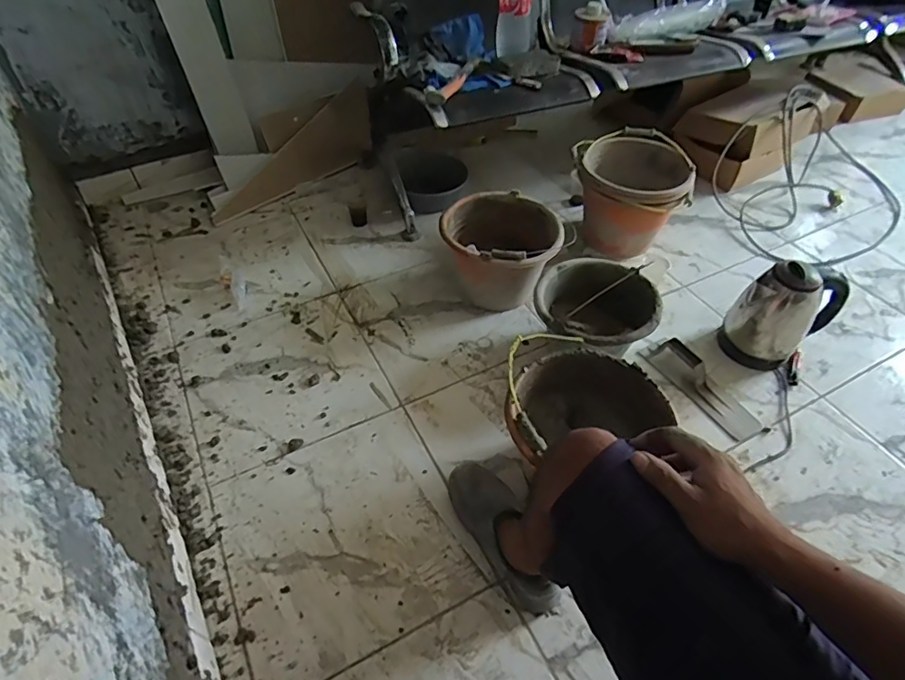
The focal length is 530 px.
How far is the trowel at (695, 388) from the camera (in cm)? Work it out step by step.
Edges: (656, 344), (756, 434)
Real size ~ 28.5 cm
Size in the image = sqrt((756 - 656)**2 + (434 - 344)**2) = 135 px
Distance = focal length * real size / size in the image = 530 * 28.5 / 135 = 111.9 cm
